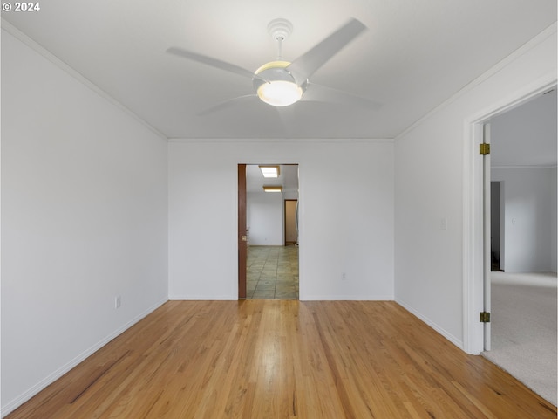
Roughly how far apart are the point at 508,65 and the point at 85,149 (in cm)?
349

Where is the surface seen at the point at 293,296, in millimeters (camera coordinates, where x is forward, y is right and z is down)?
(4055, 230, 1389)

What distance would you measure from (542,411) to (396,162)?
2974 millimetres

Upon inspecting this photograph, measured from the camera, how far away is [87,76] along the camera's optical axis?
7.07ft

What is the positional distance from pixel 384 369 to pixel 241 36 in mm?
2716

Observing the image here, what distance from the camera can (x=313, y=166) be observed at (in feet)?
12.7

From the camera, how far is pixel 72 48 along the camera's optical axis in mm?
1788

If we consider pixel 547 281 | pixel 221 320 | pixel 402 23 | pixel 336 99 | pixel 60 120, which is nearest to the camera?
pixel 402 23

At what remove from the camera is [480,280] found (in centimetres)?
233

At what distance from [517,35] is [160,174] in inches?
151

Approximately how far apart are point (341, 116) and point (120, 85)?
2291mm

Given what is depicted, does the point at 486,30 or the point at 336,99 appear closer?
the point at 486,30

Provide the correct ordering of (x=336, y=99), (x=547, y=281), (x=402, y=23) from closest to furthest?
(x=402, y=23) → (x=336, y=99) → (x=547, y=281)

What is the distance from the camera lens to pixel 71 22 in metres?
1.54

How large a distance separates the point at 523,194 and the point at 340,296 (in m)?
5.50

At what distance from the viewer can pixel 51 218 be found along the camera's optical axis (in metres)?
1.89

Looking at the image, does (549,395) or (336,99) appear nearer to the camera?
(549,395)

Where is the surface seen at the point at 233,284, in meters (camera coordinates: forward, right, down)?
(3.83, -0.69, 1.13)

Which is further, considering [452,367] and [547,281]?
[547,281]

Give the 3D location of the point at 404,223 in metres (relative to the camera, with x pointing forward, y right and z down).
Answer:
(3.55, 1.76, 0.19)

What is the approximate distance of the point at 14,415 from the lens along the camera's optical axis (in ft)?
5.21

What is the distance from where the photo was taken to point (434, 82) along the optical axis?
2240 mm

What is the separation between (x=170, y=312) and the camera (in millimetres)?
3312
